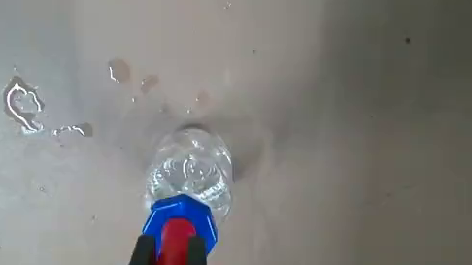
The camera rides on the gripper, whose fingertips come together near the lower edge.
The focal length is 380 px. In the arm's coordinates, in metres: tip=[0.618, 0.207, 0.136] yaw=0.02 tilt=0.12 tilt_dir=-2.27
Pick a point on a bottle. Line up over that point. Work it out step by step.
Bottle: at (190, 165)
Where the gripper would land: (172, 254)
Error right in the image: about 0.001 m
Error up in the image: about 0.015 m
Image right, in the arm's axes = (cos(yaw), sin(yaw)) = (cos(0.02), sin(0.02)) = (1.000, 0.020)
Image up, in the arm's axes = (-sin(yaw), cos(yaw)) = (-0.020, 1.000)
Move = error right * image right + error up * image up = 0.001 * (1.000, 0.020) + 0.015 * (-0.020, 1.000) = (0.001, 0.015) m
Target = tip + move = (0.618, 0.207) + (0.001, 0.015) = (0.619, 0.222) m
Distance to move = sqrt(0.001^2 + 0.015^2) = 0.015 m
Lined up before moving (within 0.02 m)? 0.015 < 0.02, so yes
